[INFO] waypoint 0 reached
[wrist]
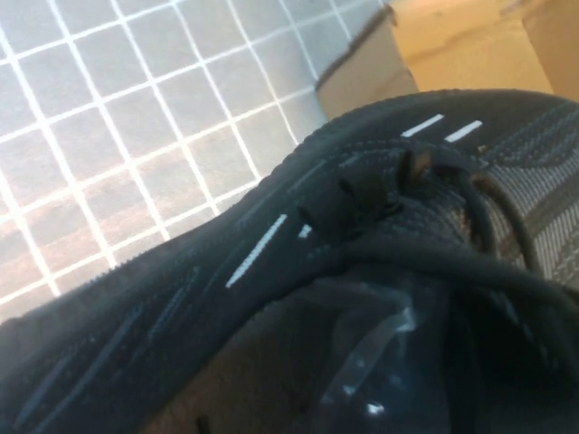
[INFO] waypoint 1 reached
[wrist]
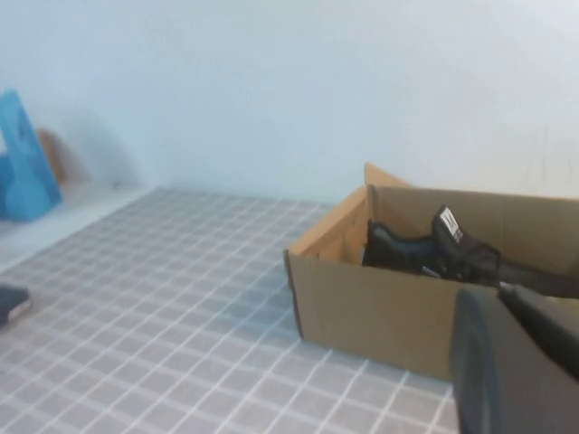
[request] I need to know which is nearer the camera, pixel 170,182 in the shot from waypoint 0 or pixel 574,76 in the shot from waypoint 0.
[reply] Pixel 170,182 in the shot from waypoint 0.
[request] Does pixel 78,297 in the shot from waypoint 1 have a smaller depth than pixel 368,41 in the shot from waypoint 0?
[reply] Nope.
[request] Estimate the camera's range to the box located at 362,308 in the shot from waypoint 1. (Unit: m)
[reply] 0.593 metres.
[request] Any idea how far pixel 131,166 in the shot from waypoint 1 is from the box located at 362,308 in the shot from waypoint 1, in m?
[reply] 0.824 metres.
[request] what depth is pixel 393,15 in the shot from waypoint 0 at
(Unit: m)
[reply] 0.302 metres.
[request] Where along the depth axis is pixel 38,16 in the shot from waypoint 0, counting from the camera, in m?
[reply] 0.376 metres.
